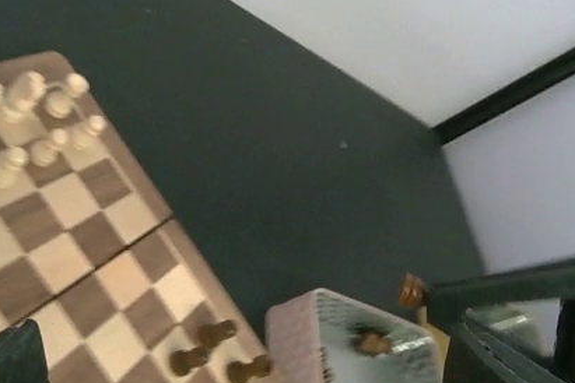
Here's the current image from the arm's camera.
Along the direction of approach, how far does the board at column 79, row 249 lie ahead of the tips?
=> 20cm
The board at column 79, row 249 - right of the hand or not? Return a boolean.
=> false
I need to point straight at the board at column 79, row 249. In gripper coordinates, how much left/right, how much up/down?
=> left by 10cm; down by 11cm
